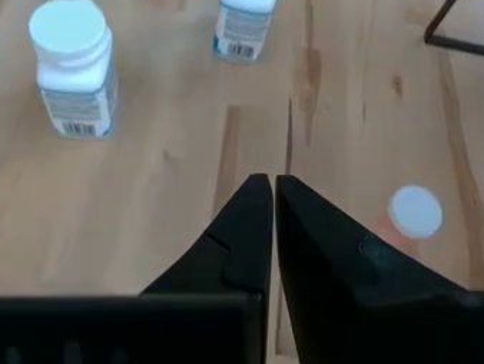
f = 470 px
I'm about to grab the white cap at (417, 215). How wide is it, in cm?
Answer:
2.7
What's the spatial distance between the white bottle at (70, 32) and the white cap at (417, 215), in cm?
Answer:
20.0
